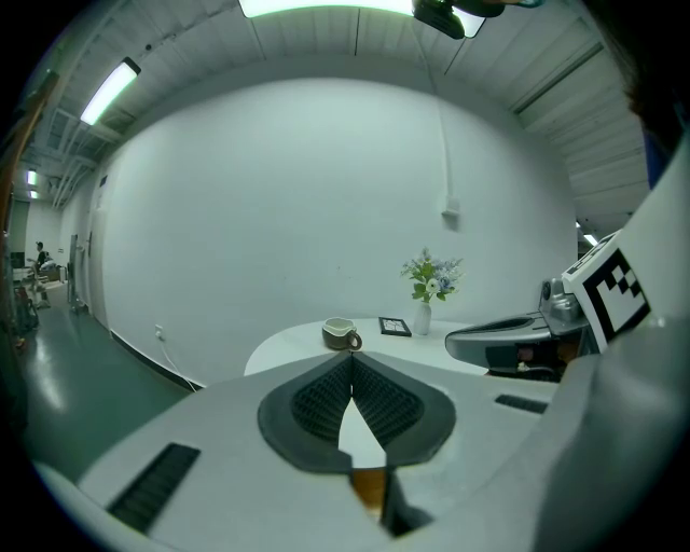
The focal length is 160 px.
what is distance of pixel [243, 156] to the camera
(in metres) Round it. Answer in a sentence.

The z-distance from the camera to pixel [243, 156] is 0.67m.

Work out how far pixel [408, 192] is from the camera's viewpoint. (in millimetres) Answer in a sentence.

The distance between the lens and pixel [408, 192] is 710mm.

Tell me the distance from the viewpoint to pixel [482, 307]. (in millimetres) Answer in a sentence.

The camera sees pixel [482, 307] at a depth of 758mm.

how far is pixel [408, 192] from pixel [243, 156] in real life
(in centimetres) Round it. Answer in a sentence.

From pixel [243, 156] to pixel [408, 192] it is 88cm.

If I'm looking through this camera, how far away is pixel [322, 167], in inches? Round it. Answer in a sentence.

The distance from the camera to pixel [322, 167] is 27in.

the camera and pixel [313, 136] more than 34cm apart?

Yes.

